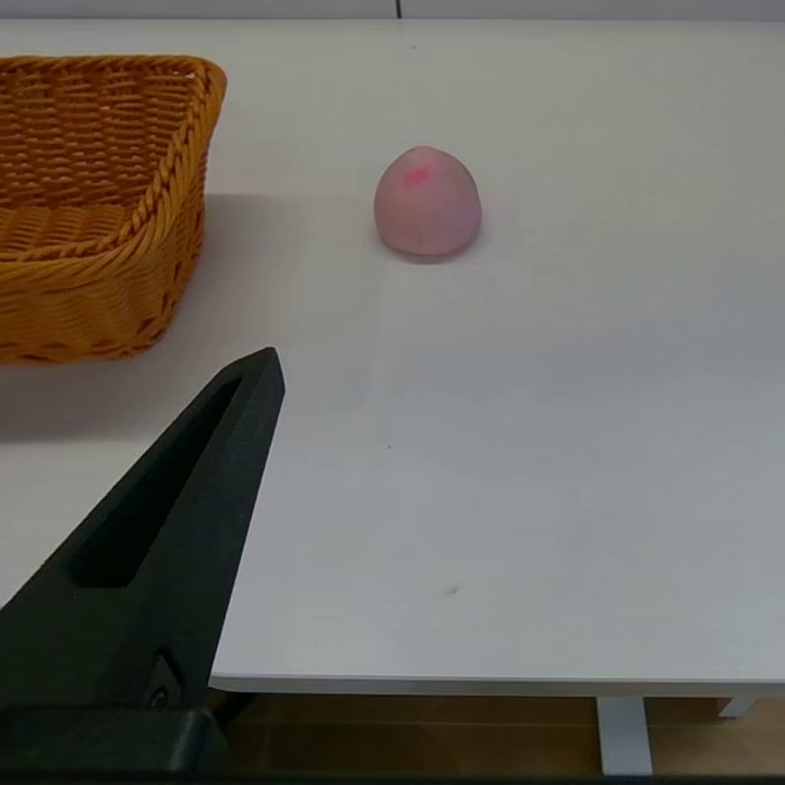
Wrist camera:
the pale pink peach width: 62 mm.
